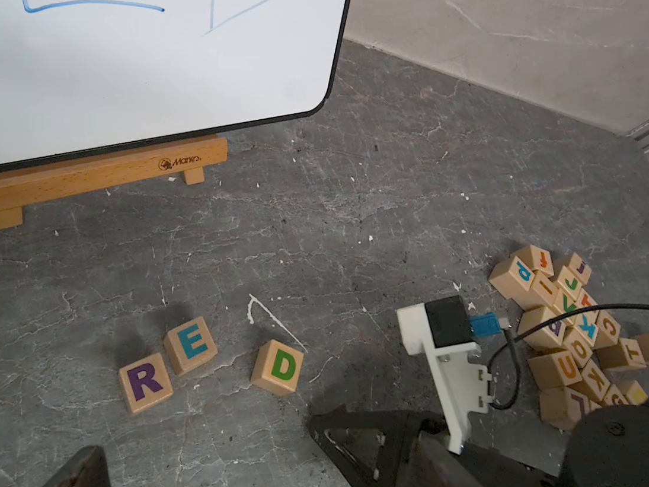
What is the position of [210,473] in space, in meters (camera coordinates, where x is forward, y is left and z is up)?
(0.278, 0.084, -0.157)

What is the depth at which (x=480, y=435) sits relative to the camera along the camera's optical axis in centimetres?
40.7

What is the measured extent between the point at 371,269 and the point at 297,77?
0.192m

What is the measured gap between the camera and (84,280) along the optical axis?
0.285m

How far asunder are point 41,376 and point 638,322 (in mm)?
698

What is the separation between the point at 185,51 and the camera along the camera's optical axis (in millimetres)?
282

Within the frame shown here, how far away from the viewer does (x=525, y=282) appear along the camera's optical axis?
48.4 cm

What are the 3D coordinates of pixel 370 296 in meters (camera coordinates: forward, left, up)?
(0.412, -0.042, -0.050)

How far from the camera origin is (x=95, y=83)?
0.252 meters

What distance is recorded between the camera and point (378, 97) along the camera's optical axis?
550mm

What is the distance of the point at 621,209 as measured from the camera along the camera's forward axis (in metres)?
0.713

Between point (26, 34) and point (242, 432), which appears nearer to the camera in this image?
point (26, 34)

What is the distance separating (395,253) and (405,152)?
0.142 meters

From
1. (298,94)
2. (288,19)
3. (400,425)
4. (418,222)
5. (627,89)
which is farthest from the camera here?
(627,89)

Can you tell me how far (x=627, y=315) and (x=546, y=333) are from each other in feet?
0.684

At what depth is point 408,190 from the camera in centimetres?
50.1

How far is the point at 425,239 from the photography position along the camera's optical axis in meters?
0.481

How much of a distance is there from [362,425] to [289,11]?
303 millimetres

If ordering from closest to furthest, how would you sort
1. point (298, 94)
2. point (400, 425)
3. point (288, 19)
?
point (400, 425) → point (288, 19) → point (298, 94)

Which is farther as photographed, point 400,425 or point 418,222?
point 418,222

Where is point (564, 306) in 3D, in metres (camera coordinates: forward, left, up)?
(0.497, -0.261, -0.066)

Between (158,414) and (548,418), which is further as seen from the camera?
(548,418)

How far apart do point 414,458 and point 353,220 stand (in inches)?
14.07
